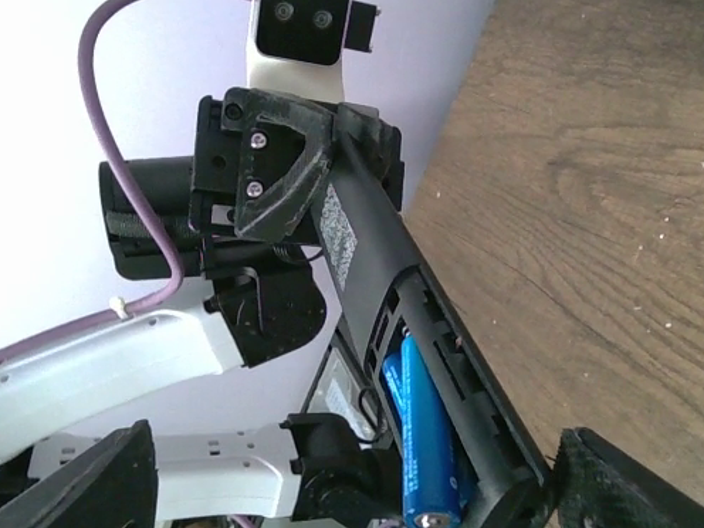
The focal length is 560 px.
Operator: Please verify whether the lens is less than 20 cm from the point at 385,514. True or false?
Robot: false
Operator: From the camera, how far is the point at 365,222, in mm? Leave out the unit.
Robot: 156
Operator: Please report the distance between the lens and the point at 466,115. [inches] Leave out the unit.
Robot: 24.6
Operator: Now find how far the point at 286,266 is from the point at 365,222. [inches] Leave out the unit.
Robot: 8.0
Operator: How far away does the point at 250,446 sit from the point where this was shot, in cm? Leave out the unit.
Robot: 45.6
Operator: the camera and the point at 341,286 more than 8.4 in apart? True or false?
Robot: false
